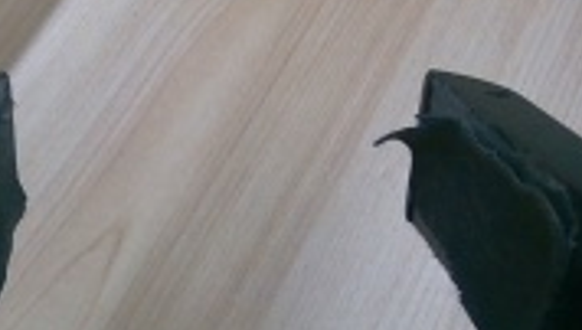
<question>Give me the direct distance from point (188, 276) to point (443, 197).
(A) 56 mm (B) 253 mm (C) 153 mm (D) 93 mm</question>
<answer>D</answer>
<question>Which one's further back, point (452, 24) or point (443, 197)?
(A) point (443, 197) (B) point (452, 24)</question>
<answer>B</answer>
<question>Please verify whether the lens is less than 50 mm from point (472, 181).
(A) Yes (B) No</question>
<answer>B</answer>
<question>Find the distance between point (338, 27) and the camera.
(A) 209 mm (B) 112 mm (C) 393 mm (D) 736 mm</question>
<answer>A</answer>
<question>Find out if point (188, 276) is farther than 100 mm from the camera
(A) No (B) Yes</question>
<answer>B</answer>
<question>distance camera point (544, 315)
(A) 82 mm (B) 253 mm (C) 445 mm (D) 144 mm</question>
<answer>A</answer>
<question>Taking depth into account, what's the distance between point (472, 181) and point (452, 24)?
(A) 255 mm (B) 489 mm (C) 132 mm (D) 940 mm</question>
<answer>C</answer>
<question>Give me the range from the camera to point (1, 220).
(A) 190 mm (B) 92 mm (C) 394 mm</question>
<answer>B</answer>
